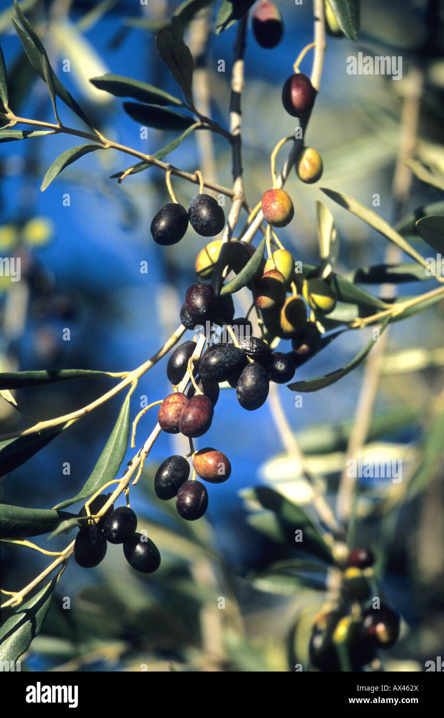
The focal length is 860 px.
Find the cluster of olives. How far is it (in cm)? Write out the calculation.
Position in the image: (353, 626)
Endpoints: (336, 670), (370, 551)
Span in pixels = sqrt((370 - 336)^2 + (670 - 551)^2) = 124 px
Real span ≈ 6.3 cm
Depth = focal length * real span / span in pixels = 860 * 6.3 / 124 = 43.7 cm
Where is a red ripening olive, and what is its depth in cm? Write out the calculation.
Position in the image: (382, 625)
Endpoints: (374, 608), (391, 647)
Span in pixels = sqrt((391 - 374)^2 + (647 - 608)^2) = 43 px
Real span ≈ 2.1 cm
Depth = focal length * real span / span in pixels = 860 * 2.1 / 43 = 42.0 cm
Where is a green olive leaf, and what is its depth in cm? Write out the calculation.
Position in the image: (107, 456)
Endpoints: (69, 505), (130, 390)
Span in pixels = sqrt((130 - 69)^2 + (505 - 390)^2) = 130 px
Real span ≈ 5.1 cm
Depth = focal length * real span / span in pixels = 860 * 5.1 / 130 = 33.7 cm
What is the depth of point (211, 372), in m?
0.313
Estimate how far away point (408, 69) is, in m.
0.528
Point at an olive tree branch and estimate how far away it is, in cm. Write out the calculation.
Position in the image: (379, 349)
Endpoints: (351, 539), (419, 73)
Span in pixels = sqrt((419 - 351)^2 + (539 - 73)^2) = 471 px
Real span ≈ 26.4 cm
Depth = focal length * real span / span in pixels = 860 * 26.4 / 471 = 48.2 cm
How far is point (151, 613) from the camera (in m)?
0.525
